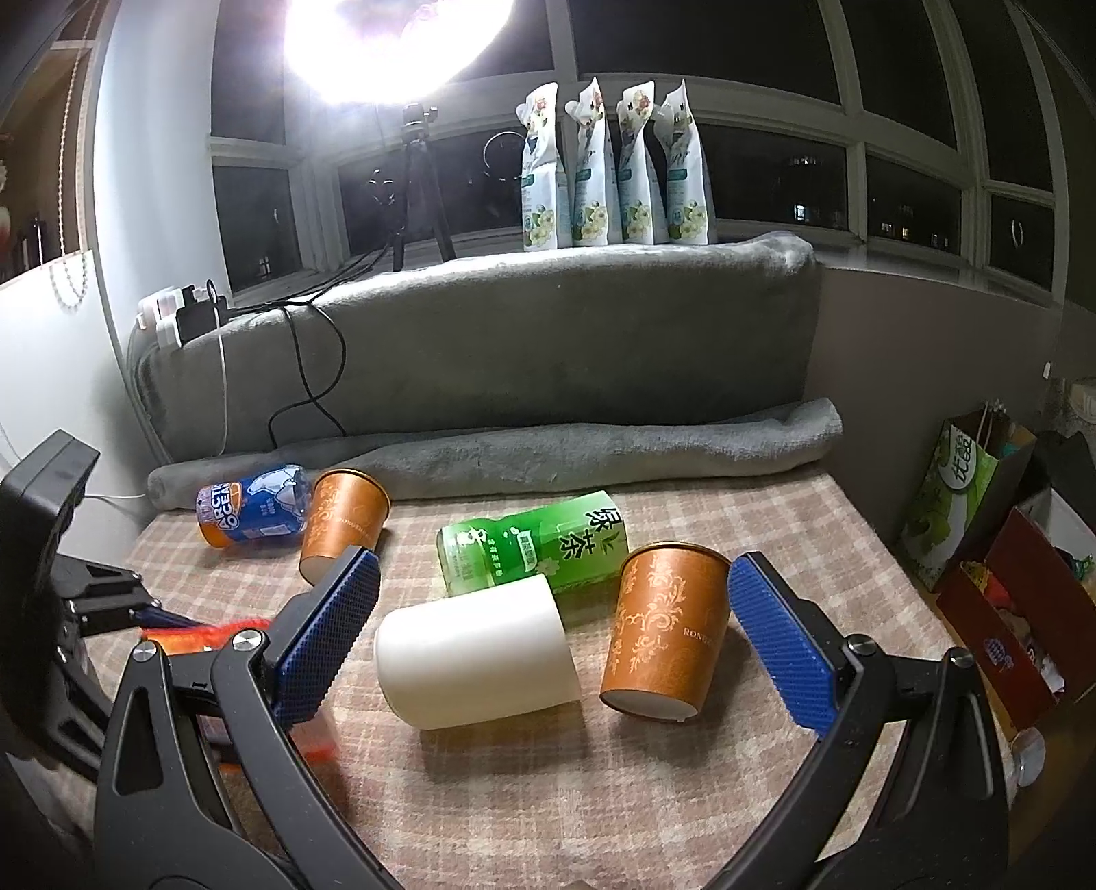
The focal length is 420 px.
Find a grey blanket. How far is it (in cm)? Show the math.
Position in the image: (573, 455)
Endpoints: (492, 430), (497, 492)
Apparent size = √((497 − 492)² + (492 − 430)²) = 62 px
Physical size ≈ 5.6 cm
Distance from the camera = focal length × physical size ÷ apparent size = 420 × 5.6 ÷ 62 = 37.9 cm
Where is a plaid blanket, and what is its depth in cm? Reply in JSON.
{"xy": [588, 792], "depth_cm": 15.1}
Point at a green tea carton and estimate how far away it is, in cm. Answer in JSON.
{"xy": [573, 542], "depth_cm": 25.0}
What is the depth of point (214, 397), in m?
0.380
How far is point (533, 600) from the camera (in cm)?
18.8
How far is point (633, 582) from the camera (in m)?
0.213
